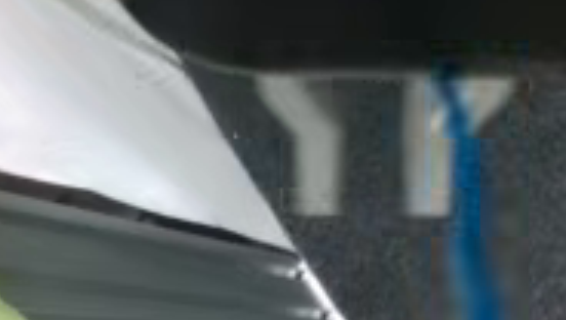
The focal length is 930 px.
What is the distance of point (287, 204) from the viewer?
584 mm

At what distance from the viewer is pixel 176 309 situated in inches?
15.92

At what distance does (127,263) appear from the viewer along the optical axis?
1.310 ft

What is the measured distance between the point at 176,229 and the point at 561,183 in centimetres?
21.8

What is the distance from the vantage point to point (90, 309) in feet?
1.150

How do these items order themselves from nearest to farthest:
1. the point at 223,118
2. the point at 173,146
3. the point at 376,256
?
the point at 173,146 → the point at 376,256 → the point at 223,118

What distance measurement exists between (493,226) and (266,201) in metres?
0.143

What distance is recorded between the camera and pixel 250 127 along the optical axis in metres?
0.621

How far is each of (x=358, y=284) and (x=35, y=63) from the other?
0.228 metres

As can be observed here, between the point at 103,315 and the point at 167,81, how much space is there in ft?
0.921

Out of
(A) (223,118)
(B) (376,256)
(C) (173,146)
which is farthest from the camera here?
(A) (223,118)

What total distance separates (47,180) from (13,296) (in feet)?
0.248

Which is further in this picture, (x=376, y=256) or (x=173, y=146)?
(x=376, y=256)

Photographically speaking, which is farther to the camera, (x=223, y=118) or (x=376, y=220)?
(x=223, y=118)

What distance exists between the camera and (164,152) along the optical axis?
51.0 cm

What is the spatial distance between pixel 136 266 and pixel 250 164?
212 mm

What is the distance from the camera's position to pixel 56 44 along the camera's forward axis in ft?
1.623

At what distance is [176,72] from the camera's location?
64.7 cm

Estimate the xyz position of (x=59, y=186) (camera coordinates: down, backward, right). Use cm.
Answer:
(1.1, -38.7, -9.2)

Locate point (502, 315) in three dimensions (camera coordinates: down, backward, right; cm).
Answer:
(8.7, -52.5, 12.4)

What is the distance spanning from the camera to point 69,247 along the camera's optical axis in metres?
0.369

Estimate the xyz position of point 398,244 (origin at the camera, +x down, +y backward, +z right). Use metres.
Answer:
(0.050, -0.556, 0.069)

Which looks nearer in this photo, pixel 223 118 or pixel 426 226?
pixel 426 226
